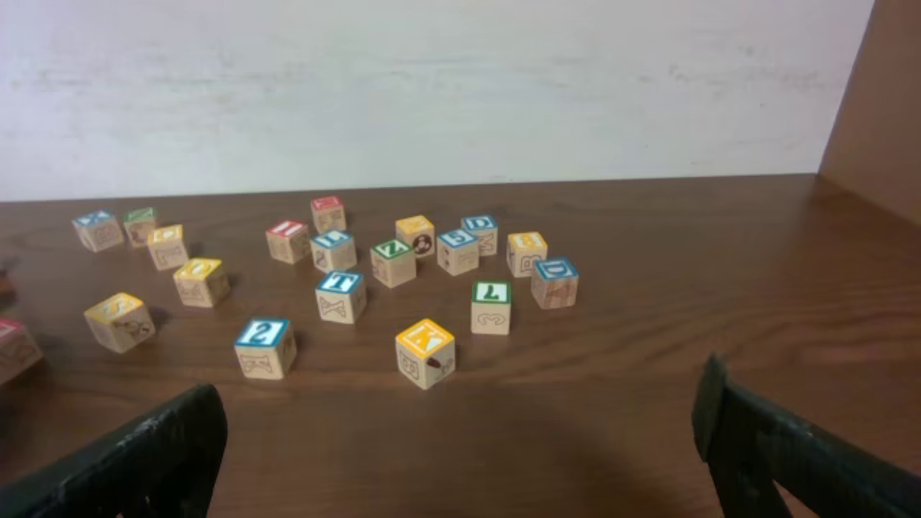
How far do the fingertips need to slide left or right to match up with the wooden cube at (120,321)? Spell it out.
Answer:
Two hundred forty-nine millimetres left
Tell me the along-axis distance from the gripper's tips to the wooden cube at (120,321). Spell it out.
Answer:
Two hundred seventeen millimetres
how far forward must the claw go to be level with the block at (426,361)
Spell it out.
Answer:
One hundred seventy-five millimetres
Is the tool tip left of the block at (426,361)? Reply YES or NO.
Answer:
NO
